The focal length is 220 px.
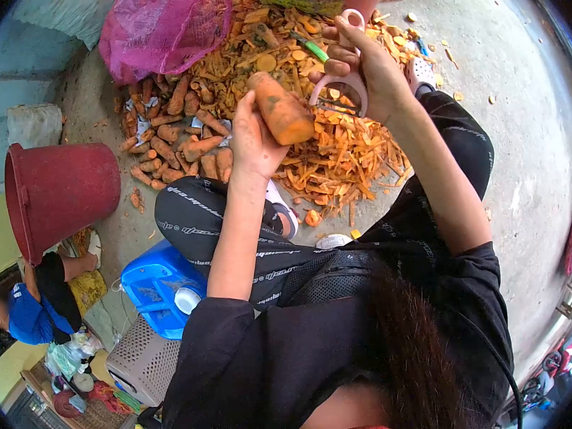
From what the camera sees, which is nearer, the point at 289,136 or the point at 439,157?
the point at 439,157

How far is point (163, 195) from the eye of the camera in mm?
305

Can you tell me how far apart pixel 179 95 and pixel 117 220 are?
2.232ft

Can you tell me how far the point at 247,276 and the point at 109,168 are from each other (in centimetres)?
88.1

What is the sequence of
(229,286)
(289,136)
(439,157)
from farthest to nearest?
1. (229,286)
2. (289,136)
3. (439,157)

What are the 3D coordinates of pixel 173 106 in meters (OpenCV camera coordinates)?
(-0.363, -0.353, 0.582)

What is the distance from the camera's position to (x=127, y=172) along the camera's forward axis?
0.761 m

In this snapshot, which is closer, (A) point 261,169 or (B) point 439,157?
(B) point 439,157

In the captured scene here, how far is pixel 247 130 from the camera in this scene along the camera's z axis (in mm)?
249

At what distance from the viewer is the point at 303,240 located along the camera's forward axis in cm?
73.4

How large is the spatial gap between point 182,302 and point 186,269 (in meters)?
0.086

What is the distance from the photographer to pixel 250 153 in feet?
0.847

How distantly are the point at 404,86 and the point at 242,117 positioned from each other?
19.2 cm

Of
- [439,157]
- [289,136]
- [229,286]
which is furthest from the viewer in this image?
[229,286]

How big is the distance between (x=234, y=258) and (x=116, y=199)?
2.830 feet

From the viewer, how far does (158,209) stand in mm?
308

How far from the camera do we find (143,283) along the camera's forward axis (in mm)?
473

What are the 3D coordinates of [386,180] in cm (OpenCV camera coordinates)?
(32.3, -10.8, 64.9)

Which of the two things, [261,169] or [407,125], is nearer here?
[407,125]

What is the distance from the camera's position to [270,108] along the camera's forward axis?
0.252m

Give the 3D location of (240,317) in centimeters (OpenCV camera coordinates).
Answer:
(-6.7, 15.3, 29.5)

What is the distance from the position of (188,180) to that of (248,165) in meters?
0.130

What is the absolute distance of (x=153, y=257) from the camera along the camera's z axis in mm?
443
